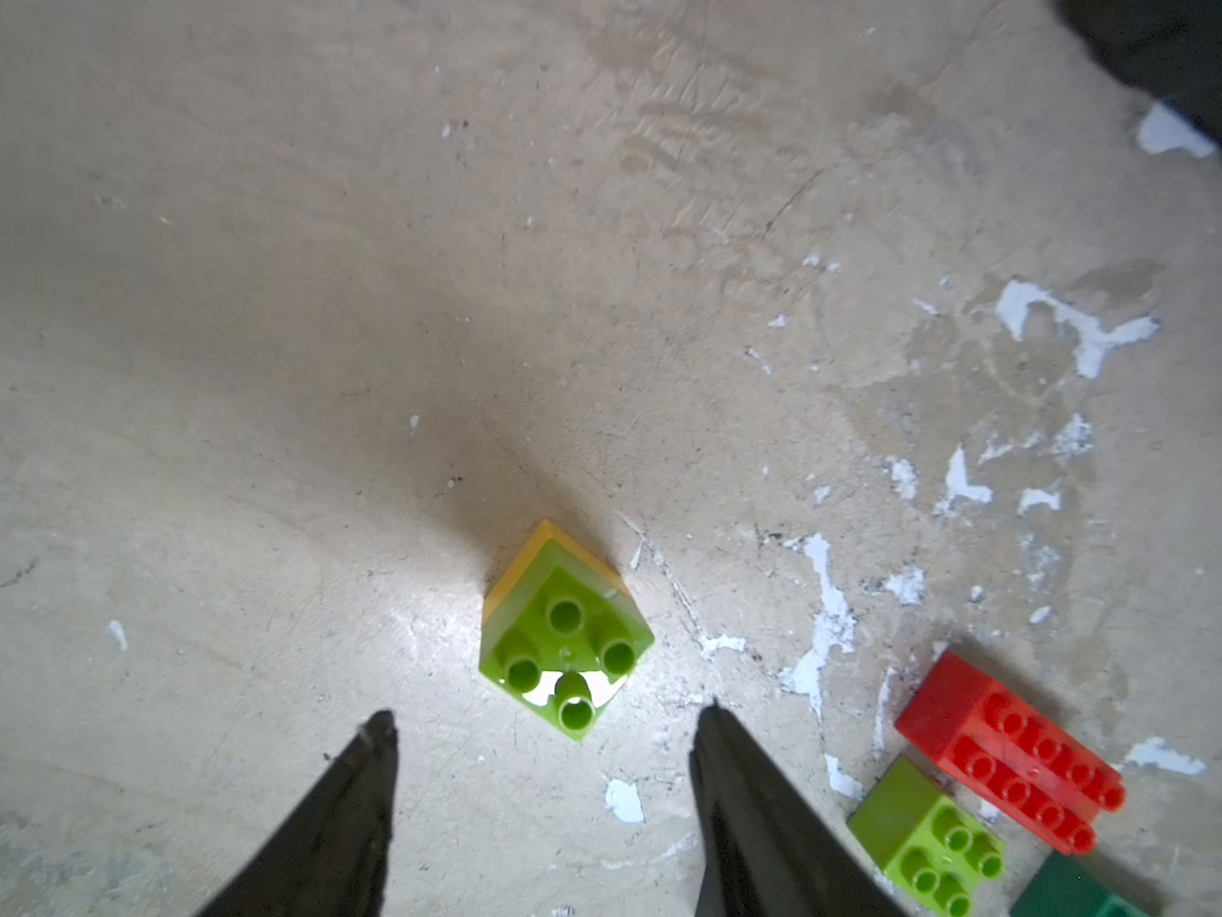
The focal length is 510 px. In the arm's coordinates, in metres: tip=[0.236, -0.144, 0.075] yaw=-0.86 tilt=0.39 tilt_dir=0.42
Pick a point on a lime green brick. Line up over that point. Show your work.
Lime green brick: pixel (932, 848)
Spot straight below the gripper: (545, 665)
Gap right in the image ≈ 0.126 m
Gap up in the image ≈ -0.076 m
Image right, in the arm's axes = (cos(yaw), sin(yaw)) = (cos(-0.86), sin(-0.86)) = (0.652, -0.758)
Image up, in the arm's axes = (-sin(yaw), cos(yaw)) = (0.758, 0.652)
Move = gap right × image right + gap up × image up = 0.126 × (0.652, -0.758) + (-0.076) × (0.758, 0.652) = (0.025, -0.145) m
New position = tip + move = (0.236, -0.144) + (0.025, -0.145) = (0.261, -0.289) m
Distance to move = √(0.025² + (-0.145)²) = 0.147 m
Lined up to begin with (within 0.02 m)? 0.147 ≥ 0.02, so no
